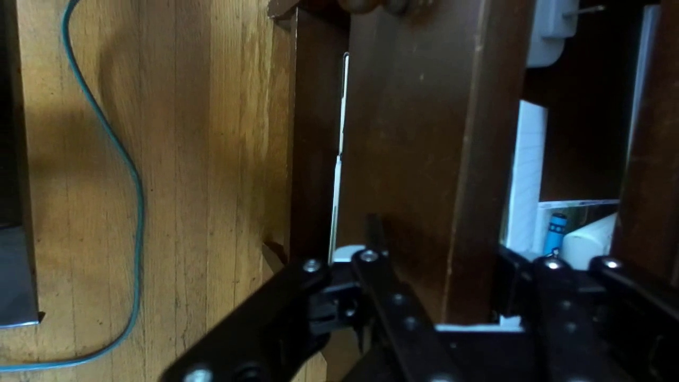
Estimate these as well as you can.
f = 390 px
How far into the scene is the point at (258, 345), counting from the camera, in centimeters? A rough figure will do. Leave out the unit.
9

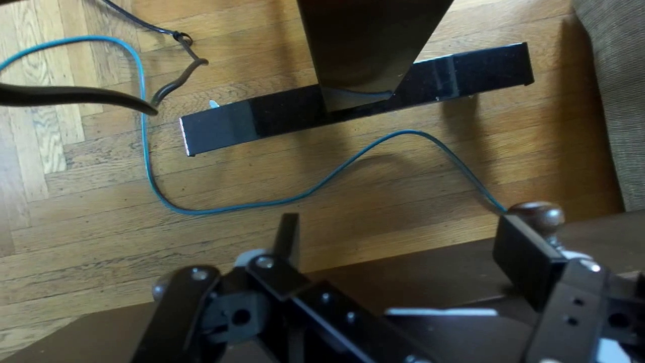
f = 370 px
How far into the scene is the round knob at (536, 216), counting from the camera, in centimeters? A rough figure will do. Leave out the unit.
18

